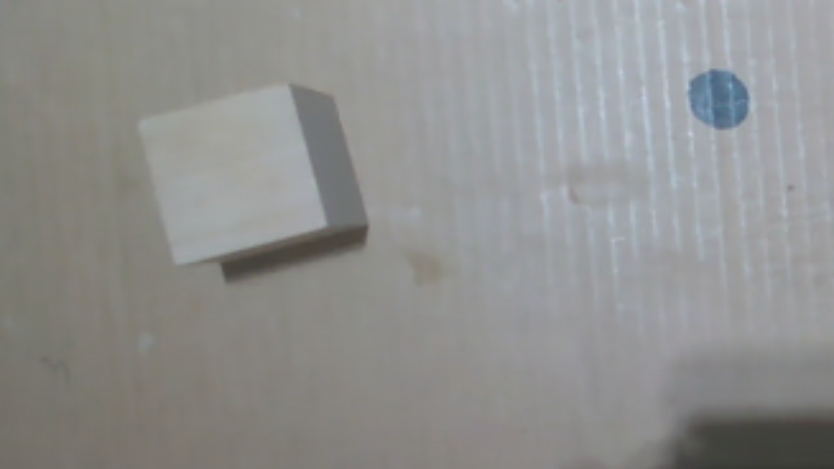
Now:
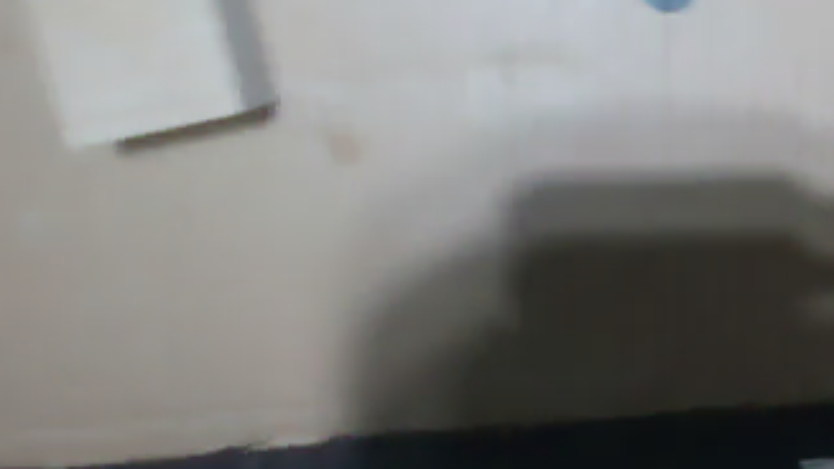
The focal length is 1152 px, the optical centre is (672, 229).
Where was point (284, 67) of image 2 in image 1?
[371, 195]
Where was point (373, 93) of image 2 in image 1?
[453, 216]
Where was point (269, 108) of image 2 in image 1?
[359, 233]
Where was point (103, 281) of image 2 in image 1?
[209, 401]
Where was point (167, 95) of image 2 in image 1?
[260, 215]
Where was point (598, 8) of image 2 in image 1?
[658, 128]
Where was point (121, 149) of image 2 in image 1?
[227, 274]
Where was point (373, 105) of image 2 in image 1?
[453, 228]
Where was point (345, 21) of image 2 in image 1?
[428, 152]
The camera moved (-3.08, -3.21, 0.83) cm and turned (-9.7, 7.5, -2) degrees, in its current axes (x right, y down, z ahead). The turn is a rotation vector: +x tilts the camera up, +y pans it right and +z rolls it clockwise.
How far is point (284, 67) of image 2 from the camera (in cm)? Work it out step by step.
In image 1: (371, 195)
Lens distortion: small
Corrected for the turn = (371, 195) rotated by (9.7, -7.5, 2) degrees = (200, -23)
Parallax in y = -23 - 67 = -90 px
Pixels from centre = -23 - 229 = -252 px
Depth = (focal length · move down - pixels from centre · move ahead) / parallax = (1152 · (-3.21) - (-252) · 0.83) / (-90) = (-3697.92 - (-209.16)) / (-90) = -3488.76 / (-90) = 38.8 cm
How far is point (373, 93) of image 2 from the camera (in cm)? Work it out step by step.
In image 1: (453, 216)
Lens distortion: small
Corrected for the turn = (453, 216) rotated by (9.7, -7.5, 2) degrees = (290, 4)
Parallax in y = 4 - 93 = -89 px
Pixels from centre = 4 - 229 = -225 px
Depth = (focal length · move down - pixels from centre · move ahead) / parallax = (1152 · (-3.21) - (-225) · 0.83) / (-89) = (-3697.92 - (-186.75)) / (-89) = -3511.17 / (-89) = 39.5 cm
